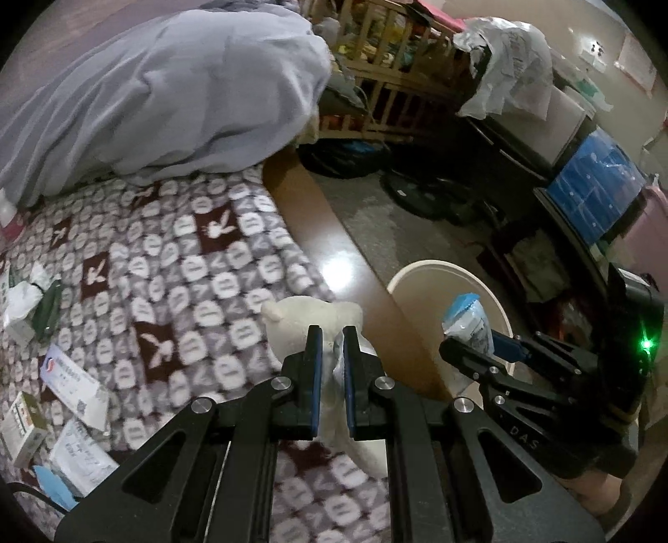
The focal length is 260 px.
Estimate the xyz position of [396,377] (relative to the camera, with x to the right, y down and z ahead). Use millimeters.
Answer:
(59, 93, 211)

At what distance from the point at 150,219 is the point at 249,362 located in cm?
21.1

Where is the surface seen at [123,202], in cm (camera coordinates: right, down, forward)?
(-28.8, -9.8, 26.3)

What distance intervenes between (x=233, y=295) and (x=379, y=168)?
1110 millimetres

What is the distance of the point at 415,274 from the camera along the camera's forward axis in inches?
16.27

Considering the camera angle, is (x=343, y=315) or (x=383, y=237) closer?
(x=343, y=315)

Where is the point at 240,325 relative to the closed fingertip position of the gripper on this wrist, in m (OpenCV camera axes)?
(-0.077, 0.010, 0.078)

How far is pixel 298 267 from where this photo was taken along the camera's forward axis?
0.763 feet

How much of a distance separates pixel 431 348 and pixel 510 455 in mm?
568

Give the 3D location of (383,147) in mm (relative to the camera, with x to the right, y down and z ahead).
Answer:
(236, -564, 1042)

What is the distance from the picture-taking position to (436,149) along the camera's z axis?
1.021 meters

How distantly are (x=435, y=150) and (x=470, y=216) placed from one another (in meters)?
0.380

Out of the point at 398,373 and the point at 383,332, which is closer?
the point at 398,373

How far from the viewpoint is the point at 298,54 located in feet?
0.757

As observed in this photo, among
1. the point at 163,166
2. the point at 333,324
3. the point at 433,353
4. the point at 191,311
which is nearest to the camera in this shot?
the point at 333,324

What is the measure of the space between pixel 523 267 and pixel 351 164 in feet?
2.743

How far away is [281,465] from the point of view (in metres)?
0.150

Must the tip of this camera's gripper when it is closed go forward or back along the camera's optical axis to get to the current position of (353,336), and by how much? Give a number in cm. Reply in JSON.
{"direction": "back", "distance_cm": 1.9}

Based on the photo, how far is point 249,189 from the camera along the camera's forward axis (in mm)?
284

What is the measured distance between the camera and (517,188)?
850 millimetres

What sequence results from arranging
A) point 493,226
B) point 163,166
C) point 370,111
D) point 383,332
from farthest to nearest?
point 493,226 → point 370,111 → point 163,166 → point 383,332

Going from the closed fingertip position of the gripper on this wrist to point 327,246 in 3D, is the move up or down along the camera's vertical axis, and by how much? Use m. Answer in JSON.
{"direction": "up", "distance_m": 0.064}

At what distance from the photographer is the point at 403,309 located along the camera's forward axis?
50.8cm

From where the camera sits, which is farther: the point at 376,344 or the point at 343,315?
the point at 376,344

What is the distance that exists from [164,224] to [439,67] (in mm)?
1160

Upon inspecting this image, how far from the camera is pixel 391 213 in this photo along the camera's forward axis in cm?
105.2

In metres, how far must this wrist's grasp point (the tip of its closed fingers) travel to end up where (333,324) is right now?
0.011
